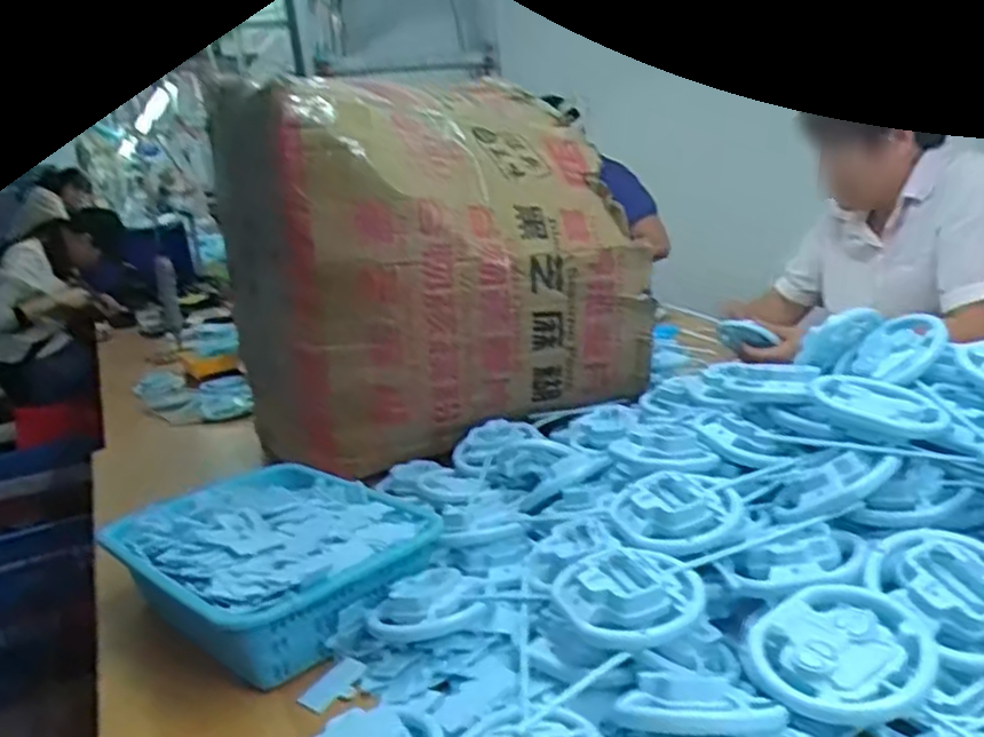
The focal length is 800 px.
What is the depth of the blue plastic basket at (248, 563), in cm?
76.7
